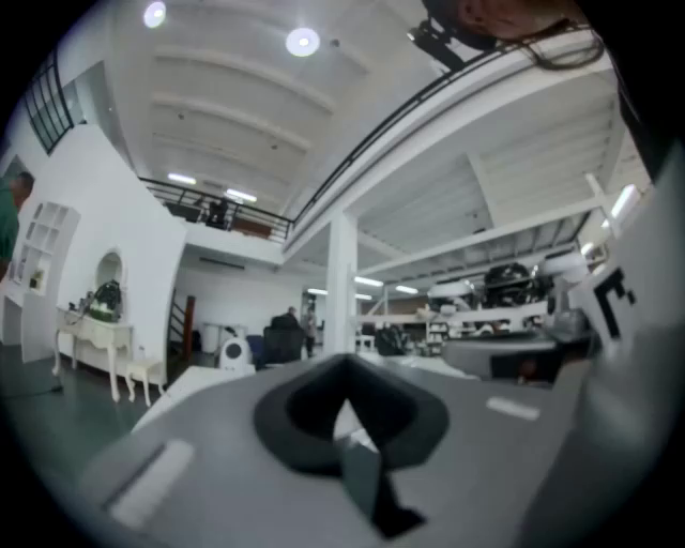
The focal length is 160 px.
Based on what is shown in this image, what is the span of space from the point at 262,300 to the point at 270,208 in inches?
169.16

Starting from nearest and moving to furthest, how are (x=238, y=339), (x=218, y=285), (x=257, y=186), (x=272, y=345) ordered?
1. (x=238, y=339)
2. (x=272, y=345)
3. (x=218, y=285)
4. (x=257, y=186)

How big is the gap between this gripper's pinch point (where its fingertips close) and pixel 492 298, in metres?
1.04

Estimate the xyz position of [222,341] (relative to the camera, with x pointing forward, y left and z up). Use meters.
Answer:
(3.316, 3.088, -1.701)

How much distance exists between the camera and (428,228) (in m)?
2.47

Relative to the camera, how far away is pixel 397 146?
4.108ft

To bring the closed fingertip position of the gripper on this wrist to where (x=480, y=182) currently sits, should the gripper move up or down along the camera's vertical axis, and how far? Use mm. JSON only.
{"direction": "up", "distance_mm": 961}

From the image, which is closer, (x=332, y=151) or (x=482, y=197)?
(x=482, y=197)

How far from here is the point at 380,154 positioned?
135.8cm

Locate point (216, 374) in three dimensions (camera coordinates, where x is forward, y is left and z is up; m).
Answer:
(0.683, 0.724, -0.565)

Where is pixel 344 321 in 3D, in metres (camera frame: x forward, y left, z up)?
(1.536, 0.004, -0.460)

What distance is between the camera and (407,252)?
337.5 centimetres

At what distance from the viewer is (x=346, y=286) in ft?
5.38

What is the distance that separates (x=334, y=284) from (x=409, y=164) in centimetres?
131.6

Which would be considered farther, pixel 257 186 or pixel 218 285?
pixel 257 186

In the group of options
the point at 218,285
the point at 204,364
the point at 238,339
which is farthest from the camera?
the point at 218,285

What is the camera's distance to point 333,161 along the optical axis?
157.31 inches

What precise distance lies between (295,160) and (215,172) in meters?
3.31

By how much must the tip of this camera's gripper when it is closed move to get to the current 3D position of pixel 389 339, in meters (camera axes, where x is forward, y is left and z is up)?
(1.500, -0.465, -0.640)

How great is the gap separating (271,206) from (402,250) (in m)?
6.02

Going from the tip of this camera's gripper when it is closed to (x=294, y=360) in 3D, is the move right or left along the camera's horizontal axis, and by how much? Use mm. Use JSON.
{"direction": "left", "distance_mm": 604}

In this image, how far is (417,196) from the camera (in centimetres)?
181.2

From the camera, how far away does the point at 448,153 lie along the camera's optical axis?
0.98m

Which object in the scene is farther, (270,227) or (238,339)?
(270,227)

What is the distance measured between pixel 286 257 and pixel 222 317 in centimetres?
237.7

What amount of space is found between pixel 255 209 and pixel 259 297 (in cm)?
241.4

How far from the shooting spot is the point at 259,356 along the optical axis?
1.43 meters
